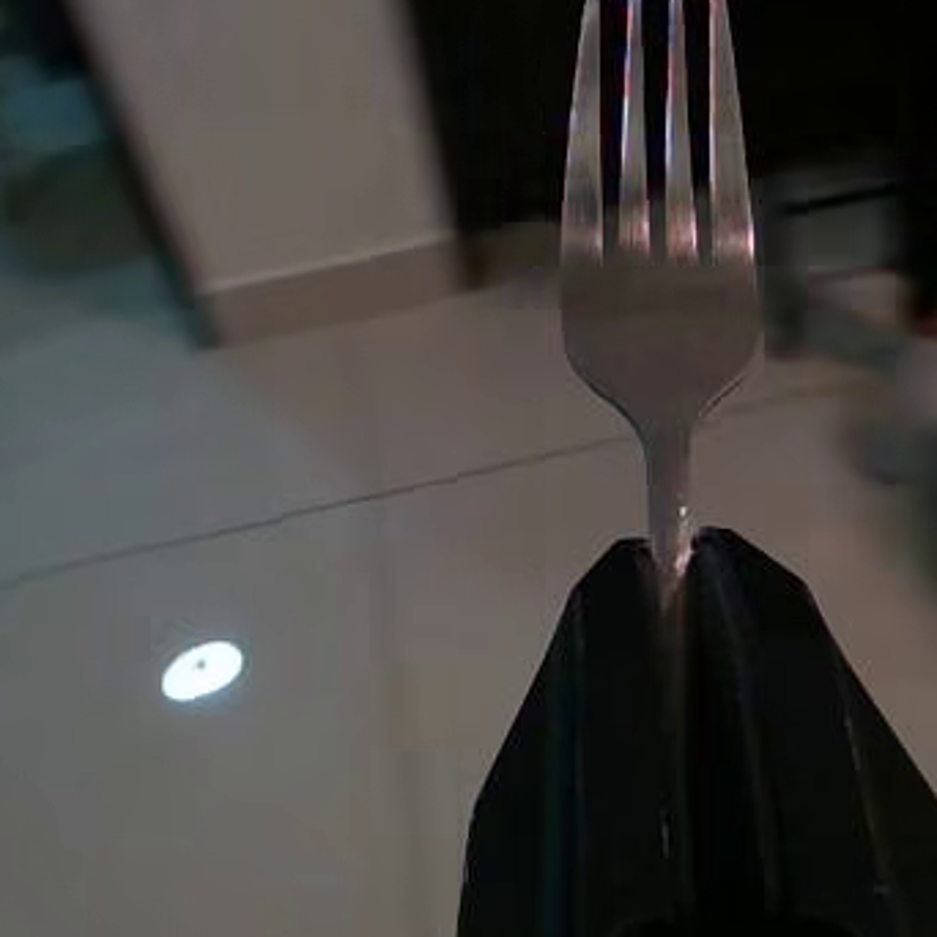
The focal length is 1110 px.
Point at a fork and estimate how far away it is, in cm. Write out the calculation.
Pixel: (658, 297)
Endpoints: (563, 302), (754, 291)
Span in pixels = √((754 - 563)² + (302 - 291)²) = 191 px
Real span ≈ 2.1 cm
Depth = focal length · real span / span in pixels = 1110 · 2.1 / 191 = 12.2 cm
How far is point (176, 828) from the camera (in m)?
0.931
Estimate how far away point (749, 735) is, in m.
0.075
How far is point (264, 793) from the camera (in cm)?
94.5
